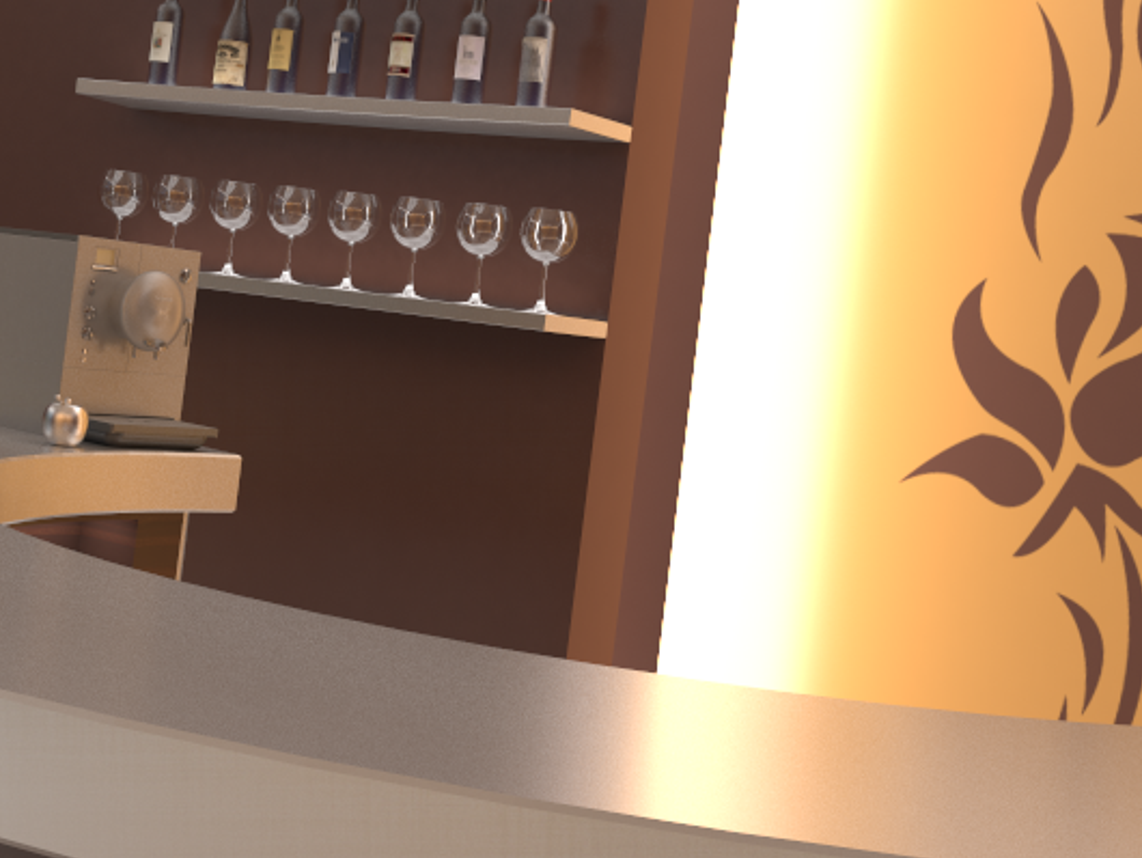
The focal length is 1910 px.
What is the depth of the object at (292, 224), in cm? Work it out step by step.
Edge pixels: (299, 186), (278, 281)
Actual size ~ 22.4 cm
Apparent size = sqrt((299 - 278)**2 + (281 - 186)**2) = 97 px
Depth = focal length * actual size / apparent size = 1910 * 22.4 / 97 = 441.1 cm
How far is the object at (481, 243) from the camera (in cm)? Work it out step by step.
Edge pixels: (492, 203), (472, 305)
Actual size ~ 22.5 cm
Apparent size = sqrt((492 - 472)**2 + (305 - 203)**2) = 104 px
Depth = focal length * actual size / apparent size = 1910 * 22.5 / 104 = 413.2 cm
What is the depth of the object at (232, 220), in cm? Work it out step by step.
Edge pixels: (235, 179), (223, 275)
Actual size ~ 22.6 cm
Apparent size = sqrt((235 - 223)**2 + (275 - 179)**2) = 97 px
Depth = focal length * actual size / apparent size = 1910 * 22.6 / 97 = 445.0 cm
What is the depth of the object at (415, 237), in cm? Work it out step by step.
Edge pixels: (423, 197), (401, 295)
Actual size ~ 22.3 cm
Apparent size = sqrt((423 - 401)**2 + (295 - 197)**2) = 100 px
Depth = focal length * actual size / apparent size = 1910 * 22.3 / 100 = 425.9 cm
